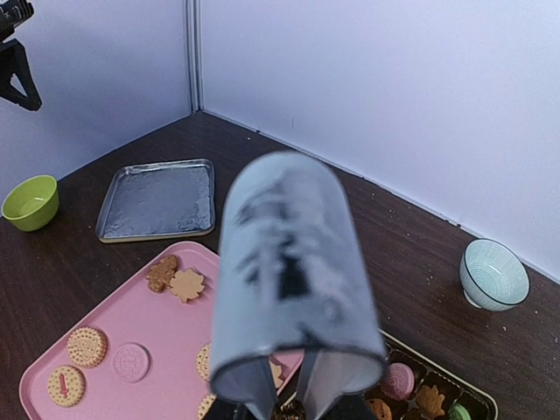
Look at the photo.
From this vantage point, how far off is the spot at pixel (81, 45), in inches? approximately 17.2 inches
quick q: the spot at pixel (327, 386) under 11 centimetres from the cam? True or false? true
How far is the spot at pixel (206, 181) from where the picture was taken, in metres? approximately 0.497 metres
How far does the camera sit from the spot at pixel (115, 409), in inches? approximately 8.4 inches
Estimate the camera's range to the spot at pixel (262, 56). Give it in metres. approximately 0.571 metres
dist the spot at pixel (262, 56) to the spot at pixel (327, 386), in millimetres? approximately 625 millimetres
